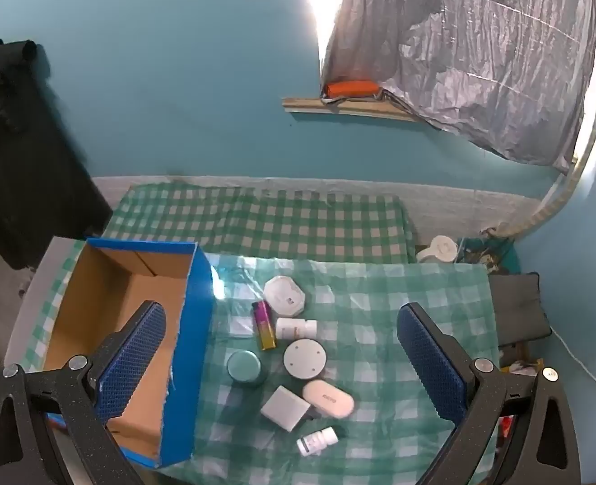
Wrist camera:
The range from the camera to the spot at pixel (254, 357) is 0.331 m.
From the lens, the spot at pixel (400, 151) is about 0.838 m away.
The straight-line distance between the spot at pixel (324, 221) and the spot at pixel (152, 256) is 0.648 m.
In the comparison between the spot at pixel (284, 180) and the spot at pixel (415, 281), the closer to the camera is the spot at pixel (415, 281).
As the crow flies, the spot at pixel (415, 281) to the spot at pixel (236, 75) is 0.699 m.
